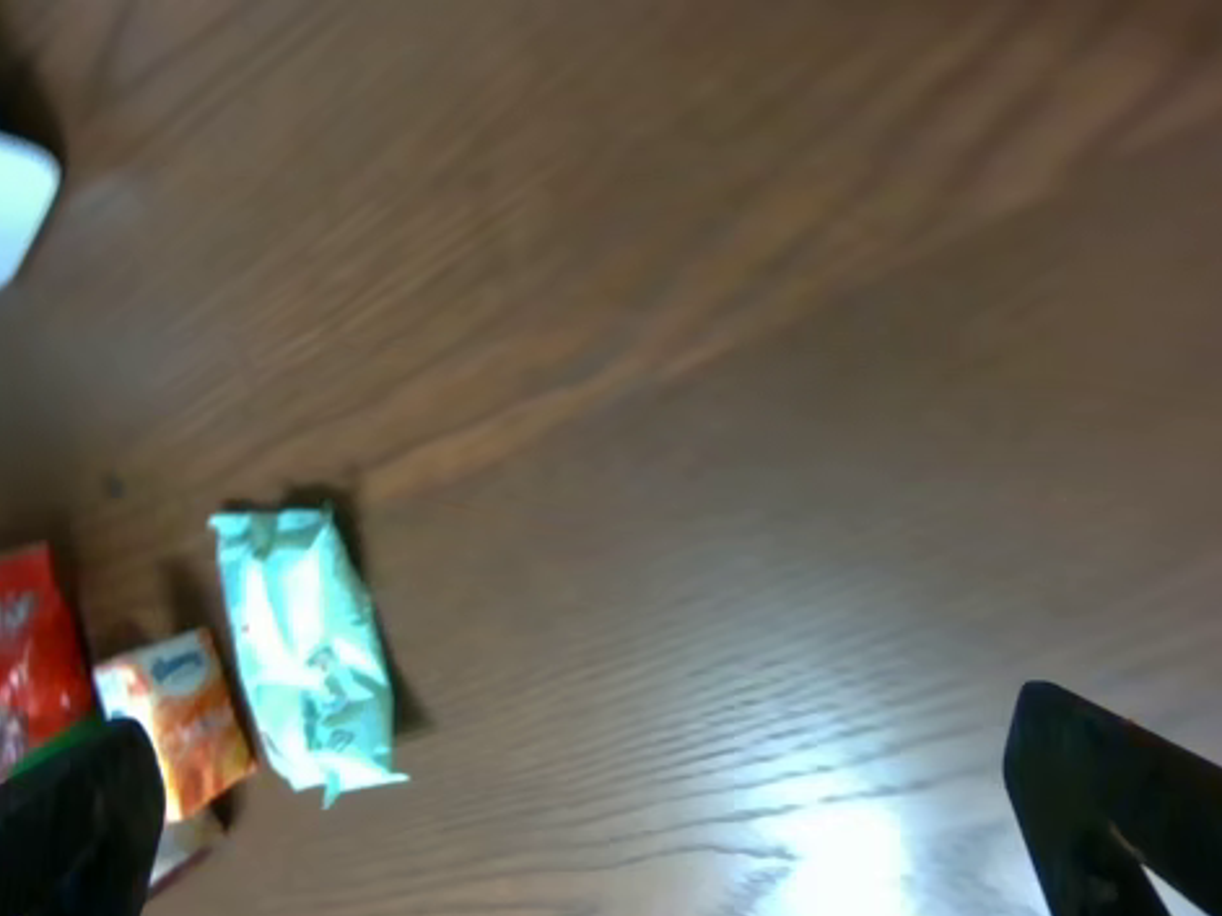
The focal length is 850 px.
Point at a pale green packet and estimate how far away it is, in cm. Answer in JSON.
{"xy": [294, 592], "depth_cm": 34.9}
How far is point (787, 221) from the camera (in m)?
0.28
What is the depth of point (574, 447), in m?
0.32
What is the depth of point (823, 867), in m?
0.30
